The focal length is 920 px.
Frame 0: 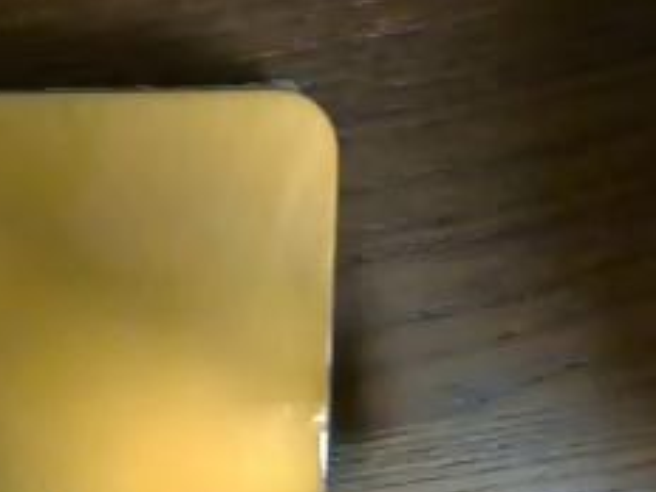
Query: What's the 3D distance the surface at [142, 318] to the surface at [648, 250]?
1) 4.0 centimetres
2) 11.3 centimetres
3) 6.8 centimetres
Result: 3
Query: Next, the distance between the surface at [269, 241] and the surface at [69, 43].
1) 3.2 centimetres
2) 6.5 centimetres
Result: 1
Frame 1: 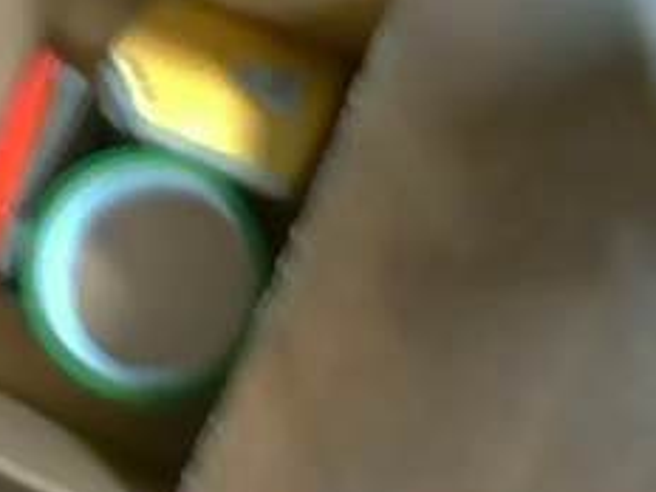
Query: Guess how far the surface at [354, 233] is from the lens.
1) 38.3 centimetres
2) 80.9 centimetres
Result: 1
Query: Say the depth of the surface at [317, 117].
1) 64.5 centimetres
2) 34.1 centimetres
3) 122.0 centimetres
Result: 2
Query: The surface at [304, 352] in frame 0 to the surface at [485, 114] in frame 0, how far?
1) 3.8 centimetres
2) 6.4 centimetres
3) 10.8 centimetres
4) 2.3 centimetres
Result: 1
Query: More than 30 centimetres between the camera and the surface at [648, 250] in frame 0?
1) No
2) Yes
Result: 1
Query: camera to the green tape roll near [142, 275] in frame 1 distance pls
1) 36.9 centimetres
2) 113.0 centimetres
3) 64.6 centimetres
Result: 1
